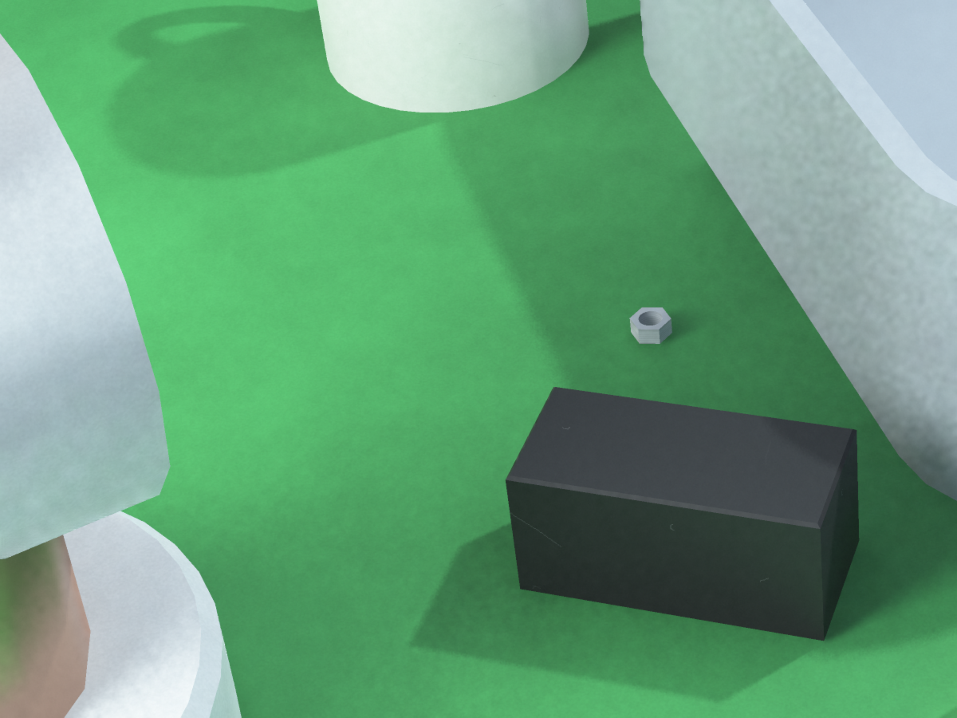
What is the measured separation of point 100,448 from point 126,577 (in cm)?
9.7

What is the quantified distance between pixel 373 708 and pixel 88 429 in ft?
0.437

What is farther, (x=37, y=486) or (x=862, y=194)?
(x=862, y=194)

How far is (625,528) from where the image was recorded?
57.4cm

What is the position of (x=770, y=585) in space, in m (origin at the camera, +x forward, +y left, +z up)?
(0.569, -0.066, -0.052)

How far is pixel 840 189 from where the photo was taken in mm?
615

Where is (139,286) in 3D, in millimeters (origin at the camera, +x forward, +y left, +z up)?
(716, 97, 21)

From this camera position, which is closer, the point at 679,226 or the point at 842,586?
the point at 842,586

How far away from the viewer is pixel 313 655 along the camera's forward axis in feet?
1.935

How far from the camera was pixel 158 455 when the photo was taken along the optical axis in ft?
1.592

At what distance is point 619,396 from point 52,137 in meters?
0.181

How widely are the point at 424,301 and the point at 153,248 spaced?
0.089 metres

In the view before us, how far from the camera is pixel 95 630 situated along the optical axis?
553mm

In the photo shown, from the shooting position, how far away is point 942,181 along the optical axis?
563 millimetres

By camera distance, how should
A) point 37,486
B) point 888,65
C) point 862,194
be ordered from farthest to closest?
point 888,65 → point 862,194 → point 37,486

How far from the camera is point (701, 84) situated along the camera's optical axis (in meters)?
0.718

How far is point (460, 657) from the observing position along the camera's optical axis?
58.4 cm

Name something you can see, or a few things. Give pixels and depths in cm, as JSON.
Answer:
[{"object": "box", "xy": [686, 510], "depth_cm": 56.3}]
